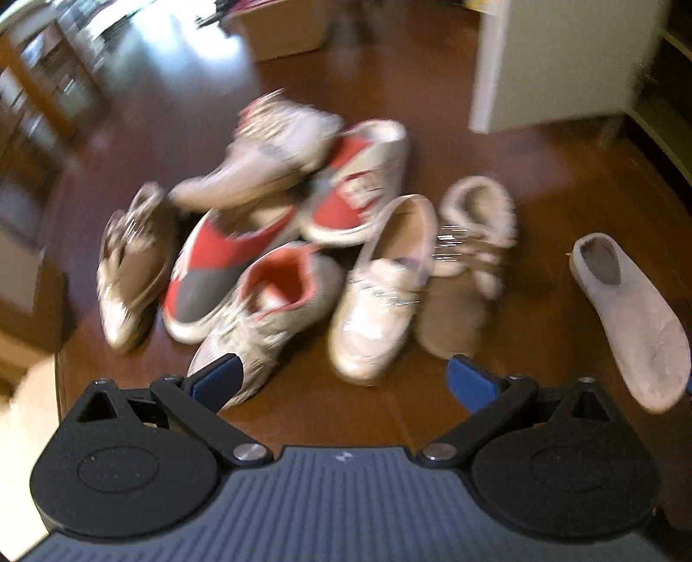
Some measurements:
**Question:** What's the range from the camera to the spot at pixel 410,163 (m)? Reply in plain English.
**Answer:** Roughly 0.520 m from the viewpoint.

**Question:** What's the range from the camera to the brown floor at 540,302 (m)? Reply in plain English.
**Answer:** Roughly 0.392 m from the viewpoint.

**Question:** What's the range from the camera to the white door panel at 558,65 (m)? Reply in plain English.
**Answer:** Roughly 0.288 m from the viewpoint.

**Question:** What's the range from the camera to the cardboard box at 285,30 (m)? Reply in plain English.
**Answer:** Roughly 0.690 m from the viewpoint.

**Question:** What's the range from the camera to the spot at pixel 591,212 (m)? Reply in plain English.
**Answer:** Roughly 0.438 m from the viewpoint.

